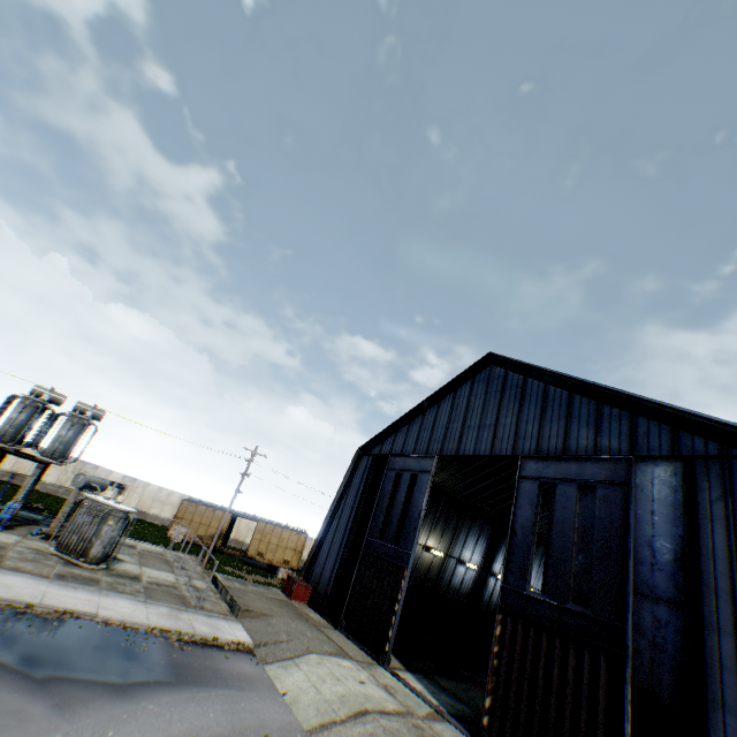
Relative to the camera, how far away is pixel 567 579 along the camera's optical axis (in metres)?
13.2

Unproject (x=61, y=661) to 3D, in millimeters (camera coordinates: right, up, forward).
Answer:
(-8686, -8295, 10430)

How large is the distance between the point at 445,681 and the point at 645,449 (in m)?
15.2

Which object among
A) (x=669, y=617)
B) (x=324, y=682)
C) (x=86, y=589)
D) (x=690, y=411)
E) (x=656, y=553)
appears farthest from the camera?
(x=86, y=589)

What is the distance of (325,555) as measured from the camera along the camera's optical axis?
2630 centimetres

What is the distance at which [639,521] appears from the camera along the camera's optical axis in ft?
40.8

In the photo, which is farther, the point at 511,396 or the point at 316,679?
the point at 511,396

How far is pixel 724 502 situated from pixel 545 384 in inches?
322

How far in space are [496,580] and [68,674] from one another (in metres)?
35.7

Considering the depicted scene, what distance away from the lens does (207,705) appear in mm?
10836

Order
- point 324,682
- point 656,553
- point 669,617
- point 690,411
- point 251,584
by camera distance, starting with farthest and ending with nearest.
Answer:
point 251,584 > point 324,682 > point 690,411 > point 656,553 > point 669,617

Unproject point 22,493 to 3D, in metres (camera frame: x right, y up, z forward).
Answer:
(-18.94, -6.84, 20.17)

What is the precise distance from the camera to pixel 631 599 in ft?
38.1

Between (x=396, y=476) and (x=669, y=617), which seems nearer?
(x=669, y=617)

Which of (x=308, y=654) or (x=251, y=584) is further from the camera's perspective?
(x=251, y=584)

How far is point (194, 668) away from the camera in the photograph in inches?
498

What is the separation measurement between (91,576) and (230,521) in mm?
22647

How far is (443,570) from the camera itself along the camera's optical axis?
33250mm

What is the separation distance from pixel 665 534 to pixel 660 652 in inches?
128

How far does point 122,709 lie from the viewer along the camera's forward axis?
935 cm

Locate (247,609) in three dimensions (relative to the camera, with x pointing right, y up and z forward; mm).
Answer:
(-6259, -12429, 18984)

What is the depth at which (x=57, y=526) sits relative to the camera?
2067cm

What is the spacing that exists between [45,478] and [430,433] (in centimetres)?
3715
